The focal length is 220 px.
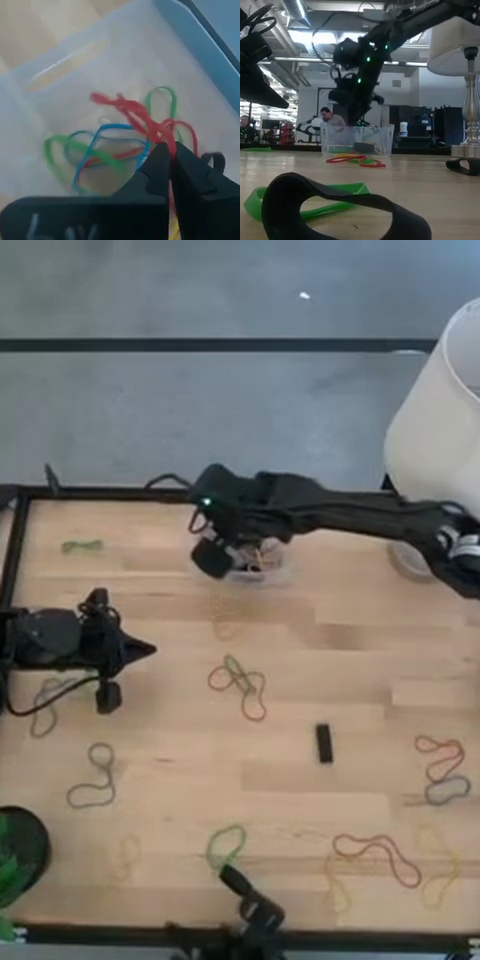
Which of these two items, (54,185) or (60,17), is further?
(60,17)

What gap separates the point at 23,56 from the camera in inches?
7.64

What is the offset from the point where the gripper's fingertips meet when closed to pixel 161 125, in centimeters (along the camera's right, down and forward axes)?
(1.5, -1.4, 8.2)

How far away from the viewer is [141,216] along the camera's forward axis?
0.109 ft

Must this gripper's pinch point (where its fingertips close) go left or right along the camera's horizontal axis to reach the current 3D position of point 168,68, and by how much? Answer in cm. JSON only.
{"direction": "right", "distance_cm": 2.4}

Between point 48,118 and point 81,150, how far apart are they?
0.038 meters

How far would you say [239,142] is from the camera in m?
0.195

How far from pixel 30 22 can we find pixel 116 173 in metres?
0.153

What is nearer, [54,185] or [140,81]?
[54,185]

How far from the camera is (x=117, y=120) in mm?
189

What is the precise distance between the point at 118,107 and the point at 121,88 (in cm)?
1.8

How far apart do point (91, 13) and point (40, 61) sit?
0.065m

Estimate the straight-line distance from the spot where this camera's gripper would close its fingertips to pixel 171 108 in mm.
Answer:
96

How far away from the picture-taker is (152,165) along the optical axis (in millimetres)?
78

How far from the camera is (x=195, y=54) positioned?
20.6cm

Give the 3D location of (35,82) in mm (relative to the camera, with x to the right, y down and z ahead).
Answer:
(-71, -32, 191)

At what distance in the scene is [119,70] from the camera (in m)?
0.199

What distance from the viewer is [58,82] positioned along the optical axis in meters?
0.193

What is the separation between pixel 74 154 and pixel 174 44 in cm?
13.8

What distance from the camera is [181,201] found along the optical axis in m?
0.071

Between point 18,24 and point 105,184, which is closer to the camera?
point 105,184

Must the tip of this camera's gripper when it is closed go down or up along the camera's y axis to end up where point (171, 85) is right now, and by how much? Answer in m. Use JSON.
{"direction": "up", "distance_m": 0.051}

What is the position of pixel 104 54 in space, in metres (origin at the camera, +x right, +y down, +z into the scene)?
(-0.014, -0.060, 0.200)

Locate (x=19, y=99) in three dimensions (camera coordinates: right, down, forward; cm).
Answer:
(-8.2, -1.7, 18.7)

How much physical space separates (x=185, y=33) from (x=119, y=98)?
9.5 centimetres
